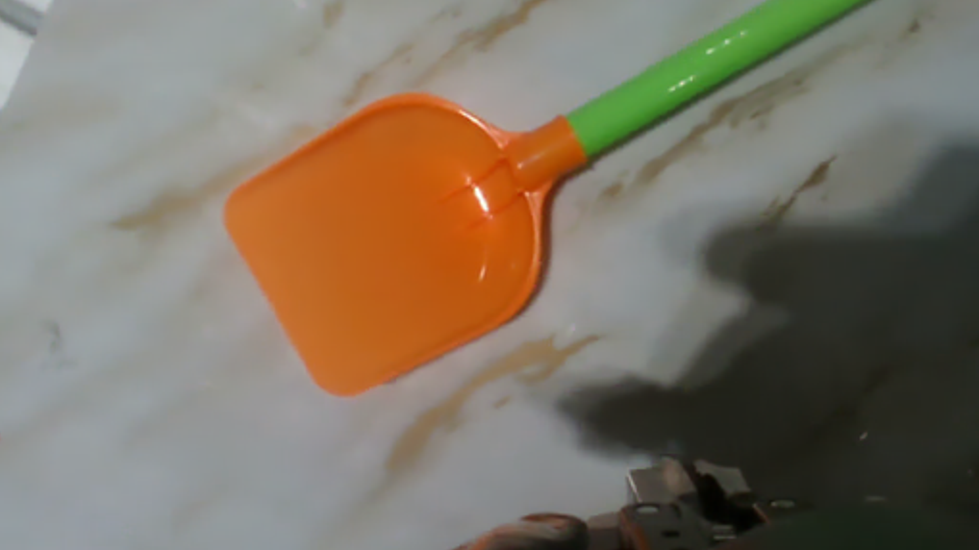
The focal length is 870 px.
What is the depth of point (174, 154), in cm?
37.6
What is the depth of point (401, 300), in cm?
35.7
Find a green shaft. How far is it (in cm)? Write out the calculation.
Location: (622, 99)
Edge pixels: (744, 15), (768, 57)
Size in the image = √((768 − 744)² + (57 − 15)²) = 48 px
True size ≈ 1.9 cm
Distance from the camera = focal length × true size / size in the image = 870 × 1.9 / 48 = 34.4 cm
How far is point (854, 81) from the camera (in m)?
0.38
